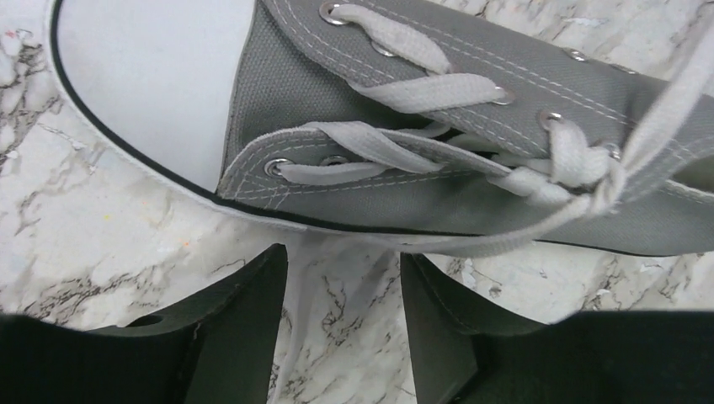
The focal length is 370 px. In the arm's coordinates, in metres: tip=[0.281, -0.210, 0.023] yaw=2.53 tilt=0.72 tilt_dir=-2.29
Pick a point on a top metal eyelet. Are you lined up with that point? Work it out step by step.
Top metal eyelet: pixel (331, 20)
Where the gripper would land if lowered straight down: (341, 245)
Offset right in the image ~ -0.005 m
Offset up in the image ~ 0.075 m
Image right, in the arm's axes = (cos(yaw), sin(yaw)) = (cos(2.53), sin(2.53)) = (-0.819, 0.574)
Image up, in the arm's axes = (-sin(yaw), cos(yaw)) = (-0.574, -0.819)
Move = offset right * image right + offset up * image up = -0.005 * (-0.819, 0.574) + 0.075 * (-0.574, -0.819) = (-0.039, -0.064) m
New position = tip + move = (0.281, -0.210) + (-0.039, -0.064) = (0.242, -0.274) m
Distance to move = sqrt((-0.039)**2 + (-0.064)**2) = 0.075 m
Lined up (within 0.02 m)? 0.075 >= 0.02, so no
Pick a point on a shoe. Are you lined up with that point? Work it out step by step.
Shoe: pixel (385, 122)
Where the gripper would land if lowered straight down: (341, 245)
Offset right in the image ~ 0.011 m
Offset up in the image ~ 0.049 m
Image right, in the arm's axes = (cos(yaw), sin(yaw)) = (cos(2.53), sin(2.53)) = (-0.819, 0.574)
Image up, in the arm's axes = (-sin(yaw), cos(yaw)) = (-0.574, -0.819)
Move = offset right * image right + offset up * image up = 0.011 * (-0.819, 0.574) + 0.049 * (-0.574, -0.819) = (-0.037, -0.034) m
New position = tip + move = (0.281, -0.210) + (-0.037, -0.034) = (0.244, -0.244) m
Distance to move = sqrt((-0.037)**2 + (-0.034)**2) = 0.050 m
Lined up (within 0.02 m)? 0.050 >= 0.02, so no
